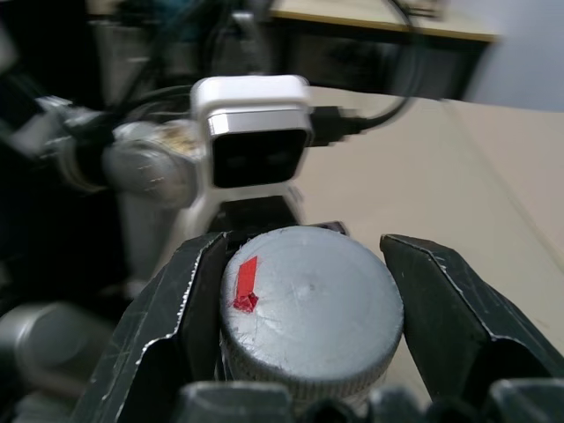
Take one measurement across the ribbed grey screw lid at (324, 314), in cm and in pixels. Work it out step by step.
True span ≈ 4.1 cm
Edges: (222, 314), (402, 314)
Span in the image = 402 - 222 = 180 px
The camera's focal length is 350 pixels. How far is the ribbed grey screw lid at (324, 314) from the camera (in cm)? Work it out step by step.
Depth = focal length * true span / span in the image = 350 * 4.1 / 180 = 8.0 cm
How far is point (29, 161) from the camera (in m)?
0.29
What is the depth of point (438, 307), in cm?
7.0
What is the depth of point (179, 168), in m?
0.24
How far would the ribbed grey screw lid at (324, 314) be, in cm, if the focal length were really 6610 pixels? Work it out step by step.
Depth = focal length * true span / span in the image = 6610 * 4.1 / 180 = 150.6 cm
